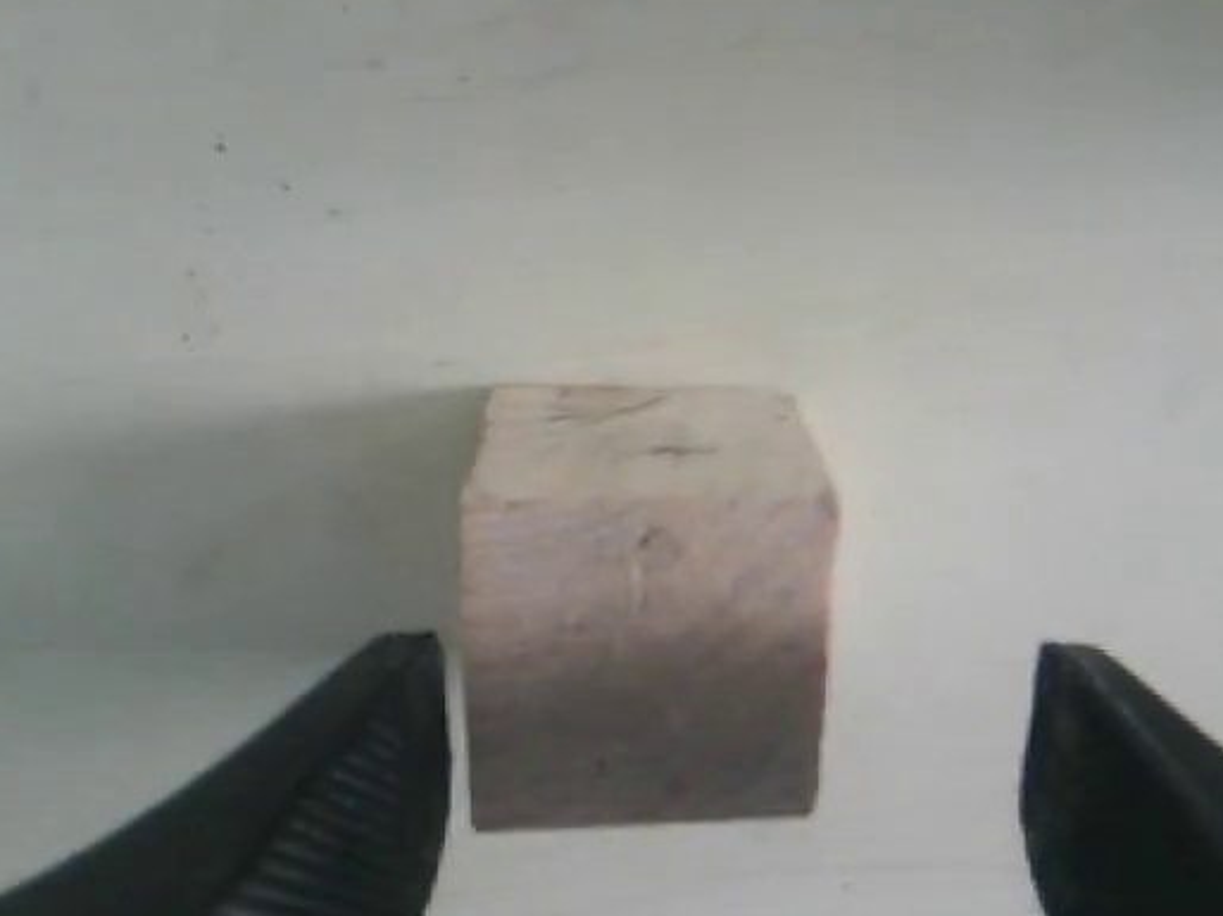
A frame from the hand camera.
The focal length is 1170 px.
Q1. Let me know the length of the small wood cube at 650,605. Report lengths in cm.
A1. Approximately 5.3 cm.

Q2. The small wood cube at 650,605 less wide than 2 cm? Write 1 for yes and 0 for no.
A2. 0

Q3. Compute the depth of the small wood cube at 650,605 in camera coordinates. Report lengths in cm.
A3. Approximately 11.9 cm.

